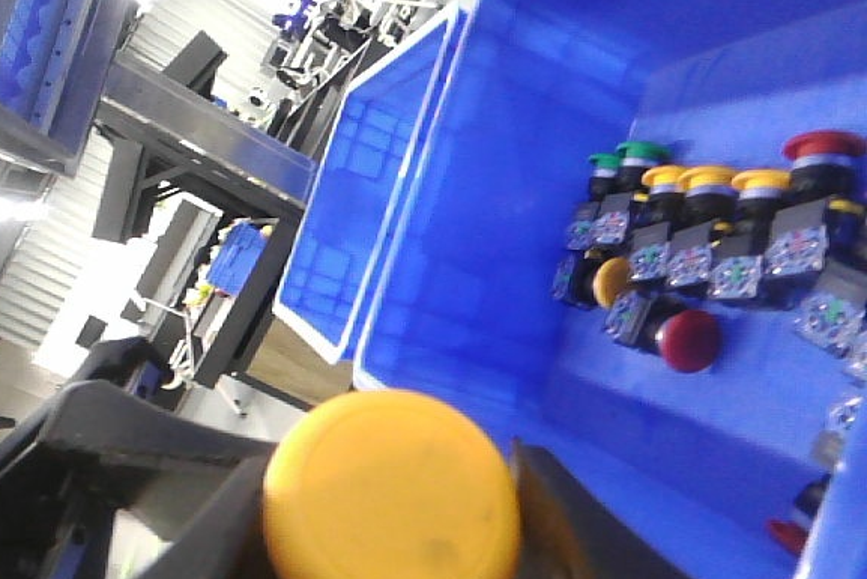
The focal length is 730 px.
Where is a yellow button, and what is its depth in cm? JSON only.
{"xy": [391, 509], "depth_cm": 9.9}
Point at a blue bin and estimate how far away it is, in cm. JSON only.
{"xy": [718, 59], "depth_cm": 50.9}
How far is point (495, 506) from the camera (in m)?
0.101
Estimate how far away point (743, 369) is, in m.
0.406
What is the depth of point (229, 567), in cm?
8.4
